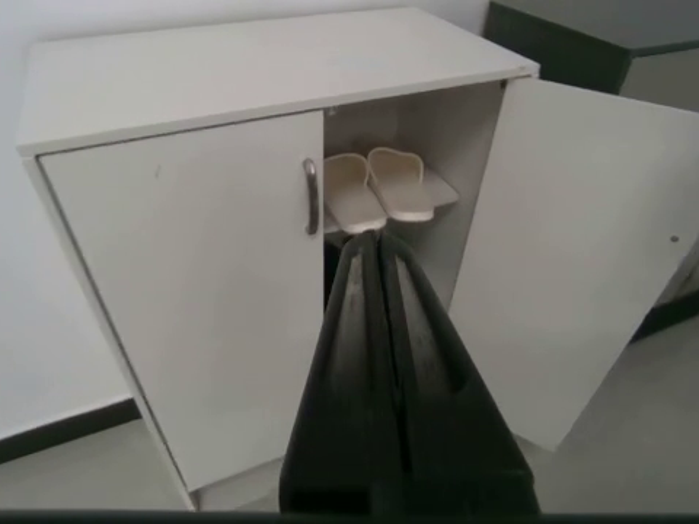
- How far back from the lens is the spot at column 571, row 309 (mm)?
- roughly 641 mm
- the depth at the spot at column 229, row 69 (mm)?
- roughly 467 mm
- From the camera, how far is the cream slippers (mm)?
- roughly 661 mm
